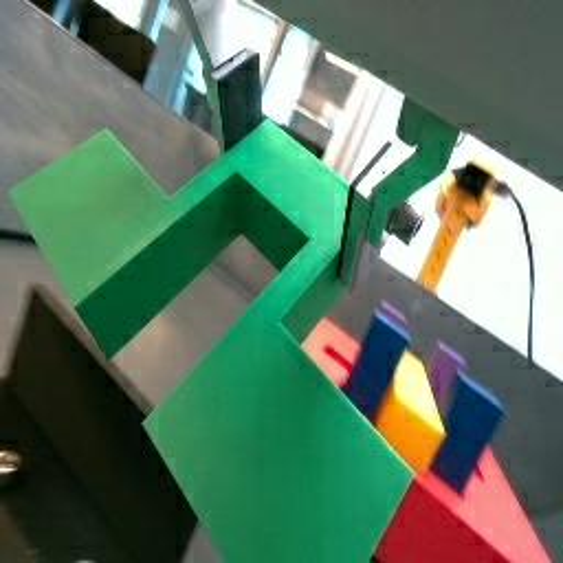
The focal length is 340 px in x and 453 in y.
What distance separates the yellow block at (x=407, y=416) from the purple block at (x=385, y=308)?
Roughly 16.1cm

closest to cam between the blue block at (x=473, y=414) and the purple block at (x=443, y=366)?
The blue block

